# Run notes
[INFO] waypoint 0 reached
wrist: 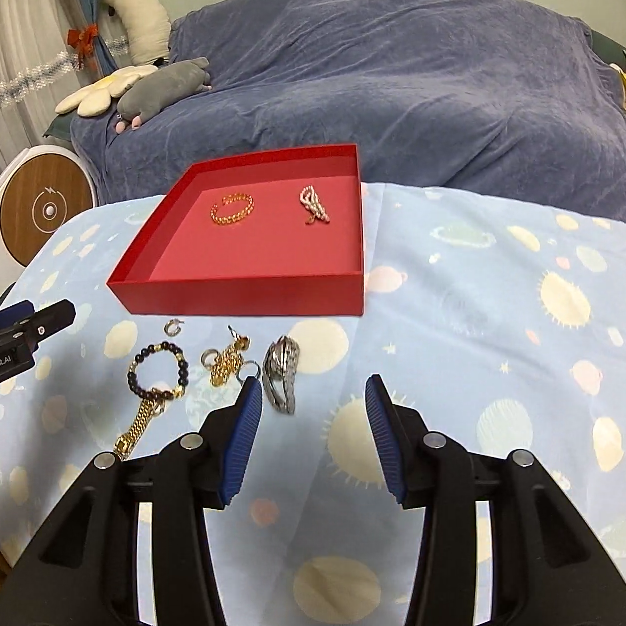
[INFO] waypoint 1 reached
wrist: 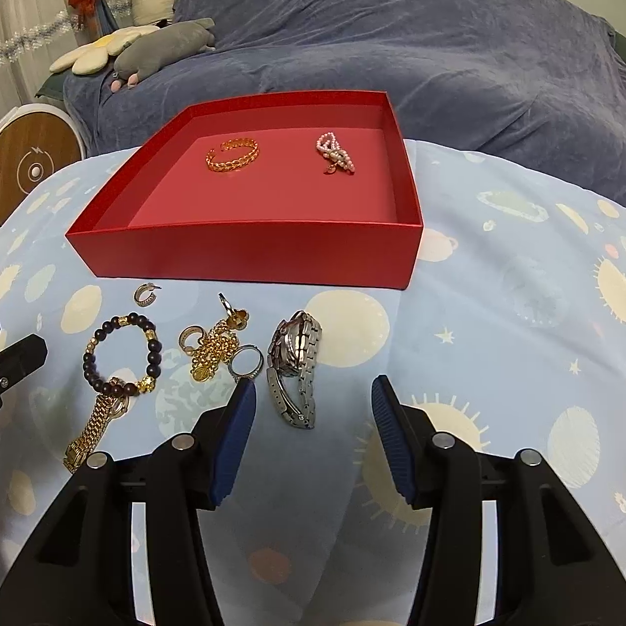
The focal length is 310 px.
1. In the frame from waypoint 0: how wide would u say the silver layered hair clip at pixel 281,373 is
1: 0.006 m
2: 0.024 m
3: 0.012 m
2
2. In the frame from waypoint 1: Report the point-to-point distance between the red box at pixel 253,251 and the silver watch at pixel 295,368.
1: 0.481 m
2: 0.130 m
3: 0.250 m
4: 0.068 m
4
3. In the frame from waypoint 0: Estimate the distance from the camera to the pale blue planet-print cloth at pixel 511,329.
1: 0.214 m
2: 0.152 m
1
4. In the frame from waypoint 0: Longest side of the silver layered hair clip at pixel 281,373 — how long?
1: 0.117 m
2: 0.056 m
2
